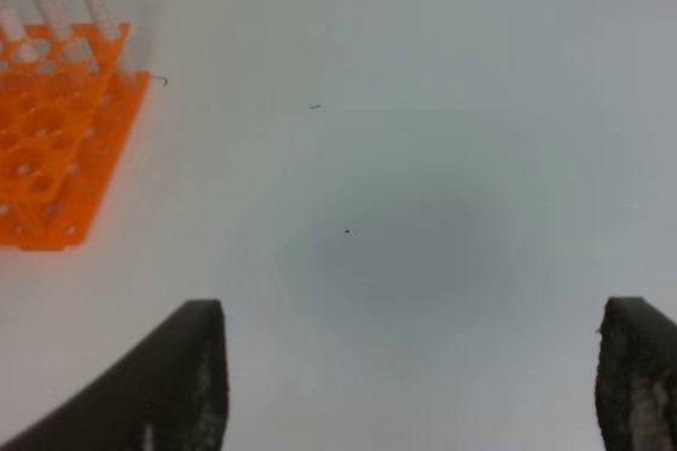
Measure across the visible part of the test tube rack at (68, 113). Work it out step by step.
True span ≈ 14.8 cm
Edges: (74, 25), (74, 244)
Apparent span = 244 - 25 = 219 px
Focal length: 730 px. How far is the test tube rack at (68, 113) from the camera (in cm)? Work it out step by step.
Depth = focal length · true span / apparent span = 730 · 14.8 / 219 = 49.3 cm
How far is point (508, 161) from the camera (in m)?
0.49
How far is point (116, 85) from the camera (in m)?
0.51
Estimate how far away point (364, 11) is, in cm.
60.5
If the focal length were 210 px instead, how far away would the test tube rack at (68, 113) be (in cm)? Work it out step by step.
Depth = focal length · true span / apparent span = 210 · 14.8 / 219 = 14.2 cm
